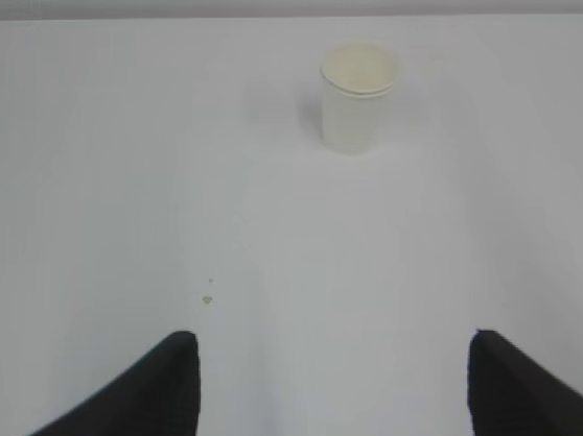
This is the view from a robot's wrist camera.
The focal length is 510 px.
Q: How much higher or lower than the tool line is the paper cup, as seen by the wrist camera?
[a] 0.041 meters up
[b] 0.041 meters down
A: [a] 0.041 meters up
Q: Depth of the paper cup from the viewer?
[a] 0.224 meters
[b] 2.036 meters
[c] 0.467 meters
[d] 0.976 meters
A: [c] 0.467 meters
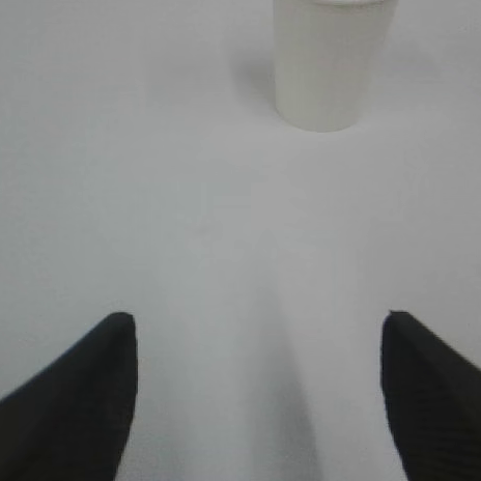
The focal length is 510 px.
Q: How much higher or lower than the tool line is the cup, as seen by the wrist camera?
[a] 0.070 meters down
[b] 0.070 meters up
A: [b] 0.070 meters up
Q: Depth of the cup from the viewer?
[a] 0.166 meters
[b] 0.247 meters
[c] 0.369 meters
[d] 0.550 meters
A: [b] 0.247 meters
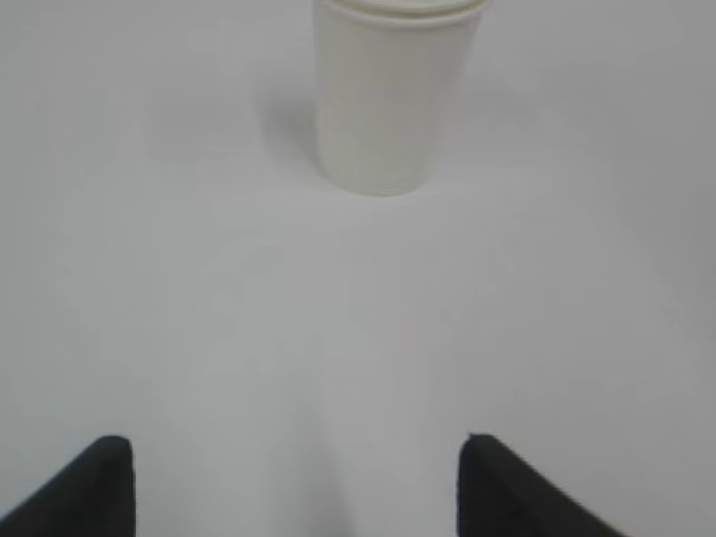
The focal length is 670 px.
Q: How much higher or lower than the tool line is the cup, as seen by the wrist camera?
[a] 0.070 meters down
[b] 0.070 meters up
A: [b] 0.070 meters up
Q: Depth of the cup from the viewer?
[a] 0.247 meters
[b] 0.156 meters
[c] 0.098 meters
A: [a] 0.247 meters
